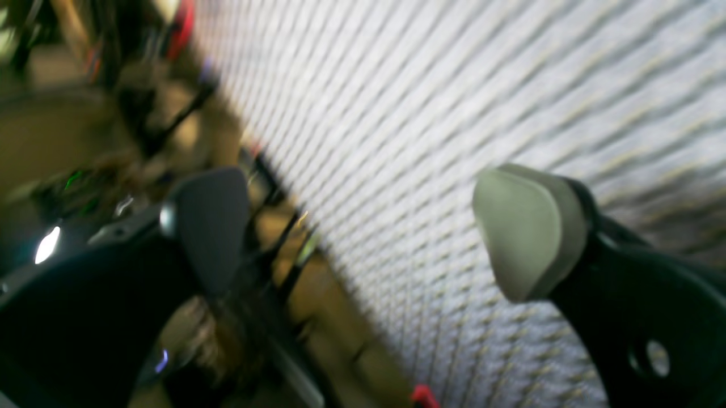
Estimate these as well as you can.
Of the pair point (123, 18) and point (675, 183), the one farther out is point (123, 18).
Judging by eye, point (394, 170) is 325 mm from the camera.
Of point (533, 55) and point (321, 389), the one sitting further away is point (321, 389).
The vector from point (675, 183) to point (123, 18) has a length of 852 mm.
